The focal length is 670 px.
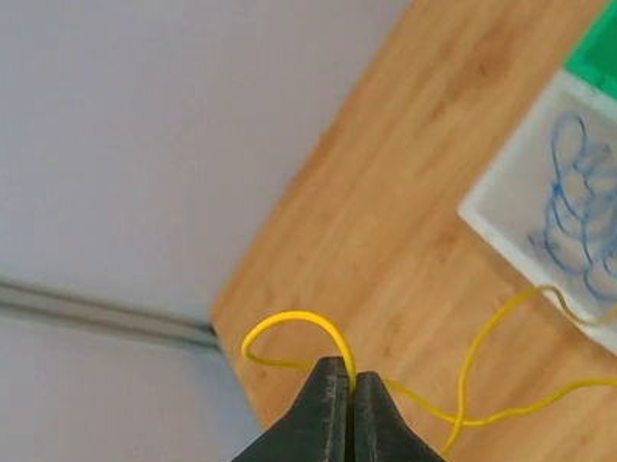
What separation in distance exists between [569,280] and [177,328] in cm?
51.2

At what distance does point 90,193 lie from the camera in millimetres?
705

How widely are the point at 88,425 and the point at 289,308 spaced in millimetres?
234

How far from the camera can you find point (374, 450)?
90 mm

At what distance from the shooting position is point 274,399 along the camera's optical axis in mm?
716

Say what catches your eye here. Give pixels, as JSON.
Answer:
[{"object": "yellow cable", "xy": [299, 317]}, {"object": "blue cable", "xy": [616, 215]}]

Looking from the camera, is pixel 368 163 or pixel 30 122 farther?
pixel 368 163

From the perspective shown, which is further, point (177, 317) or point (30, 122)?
point (177, 317)

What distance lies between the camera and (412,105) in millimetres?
671

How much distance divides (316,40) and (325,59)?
0.02 meters

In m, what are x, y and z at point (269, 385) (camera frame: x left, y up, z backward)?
(0.041, -0.169, -0.719)

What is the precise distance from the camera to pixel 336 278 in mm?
685

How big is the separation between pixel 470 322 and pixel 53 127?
42.5 cm

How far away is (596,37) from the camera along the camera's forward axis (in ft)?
1.44

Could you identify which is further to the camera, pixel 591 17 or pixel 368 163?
pixel 368 163

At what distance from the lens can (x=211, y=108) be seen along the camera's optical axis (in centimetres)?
70.6

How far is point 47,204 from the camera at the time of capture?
0.69m

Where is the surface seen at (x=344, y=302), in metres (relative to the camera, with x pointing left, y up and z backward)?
(-0.037, -0.072, -0.667)
